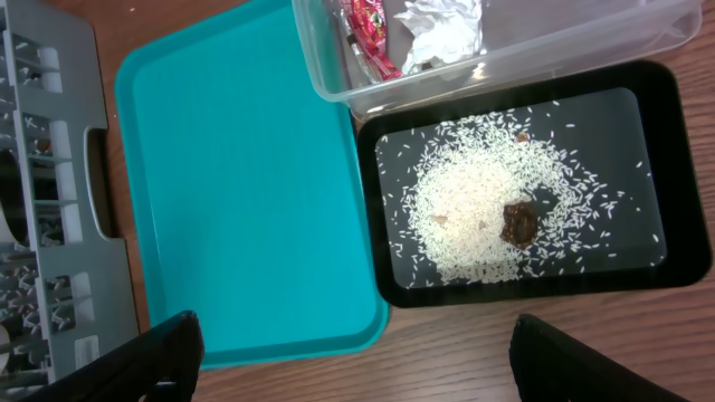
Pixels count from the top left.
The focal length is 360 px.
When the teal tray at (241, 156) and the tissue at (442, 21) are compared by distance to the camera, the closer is the tissue.
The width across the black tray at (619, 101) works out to 0.195 meters.
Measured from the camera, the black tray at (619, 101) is 0.328 meters away.
